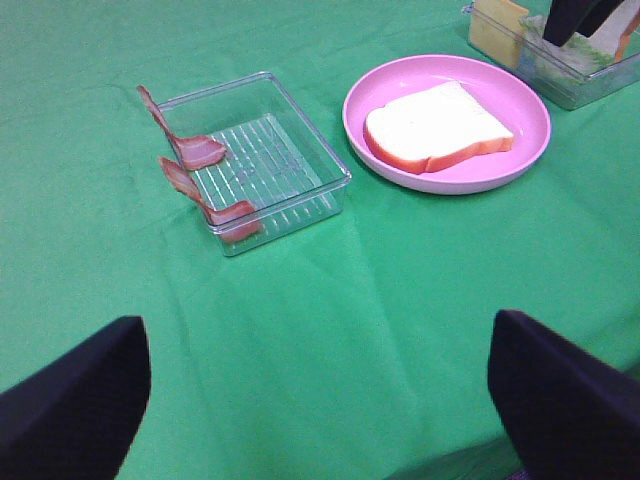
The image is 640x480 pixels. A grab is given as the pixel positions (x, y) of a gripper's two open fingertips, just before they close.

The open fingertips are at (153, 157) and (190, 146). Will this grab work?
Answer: No

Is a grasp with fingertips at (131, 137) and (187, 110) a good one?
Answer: Yes

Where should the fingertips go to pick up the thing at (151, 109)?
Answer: [[141, 129], [176, 118]]

